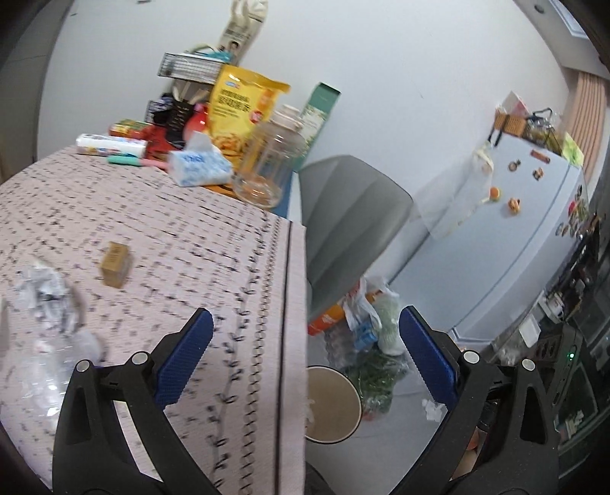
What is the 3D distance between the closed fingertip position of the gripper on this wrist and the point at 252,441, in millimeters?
161

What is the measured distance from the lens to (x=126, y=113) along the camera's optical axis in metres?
0.728

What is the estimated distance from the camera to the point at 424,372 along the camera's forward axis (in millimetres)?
78

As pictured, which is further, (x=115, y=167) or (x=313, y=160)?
(x=313, y=160)

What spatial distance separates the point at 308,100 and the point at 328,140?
0.186 meters

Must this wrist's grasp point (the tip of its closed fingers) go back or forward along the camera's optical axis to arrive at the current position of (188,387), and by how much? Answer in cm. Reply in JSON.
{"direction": "forward", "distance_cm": 4.4}

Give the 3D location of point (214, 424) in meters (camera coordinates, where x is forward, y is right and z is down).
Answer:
(0.157, -0.083, 0.167)

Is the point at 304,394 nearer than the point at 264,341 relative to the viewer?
Yes

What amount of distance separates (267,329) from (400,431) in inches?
48.63

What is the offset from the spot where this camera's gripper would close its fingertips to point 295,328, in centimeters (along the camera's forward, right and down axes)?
(17.0, -1.2, 7.8)

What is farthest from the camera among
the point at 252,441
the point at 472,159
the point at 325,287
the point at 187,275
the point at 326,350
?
the point at 326,350

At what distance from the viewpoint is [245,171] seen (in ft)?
1.580

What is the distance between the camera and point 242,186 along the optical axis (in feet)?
1.623

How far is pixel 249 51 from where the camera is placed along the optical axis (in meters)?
0.656

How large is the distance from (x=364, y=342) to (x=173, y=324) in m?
0.909

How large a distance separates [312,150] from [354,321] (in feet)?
2.601

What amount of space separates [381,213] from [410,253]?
615 mm

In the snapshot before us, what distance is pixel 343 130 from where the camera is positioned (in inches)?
33.26

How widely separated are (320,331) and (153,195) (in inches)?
42.77

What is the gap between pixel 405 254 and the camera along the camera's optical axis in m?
1.187

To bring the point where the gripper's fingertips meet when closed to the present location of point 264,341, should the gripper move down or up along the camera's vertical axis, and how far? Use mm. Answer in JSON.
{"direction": "down", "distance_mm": 82}

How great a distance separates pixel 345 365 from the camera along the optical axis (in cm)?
103.2

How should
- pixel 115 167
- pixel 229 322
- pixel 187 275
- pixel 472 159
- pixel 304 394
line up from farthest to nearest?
pixel 472 159 > pixel 115 167 > pixel 187 275 > pixel 229 322 > pixel 304 394

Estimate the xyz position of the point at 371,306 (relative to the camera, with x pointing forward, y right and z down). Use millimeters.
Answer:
(1037, 314, 290)

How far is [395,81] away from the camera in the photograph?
2.366ft

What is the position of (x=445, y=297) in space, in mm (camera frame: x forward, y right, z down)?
(875, 617, 234)

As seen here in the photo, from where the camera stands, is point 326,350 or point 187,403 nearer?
point 187,403
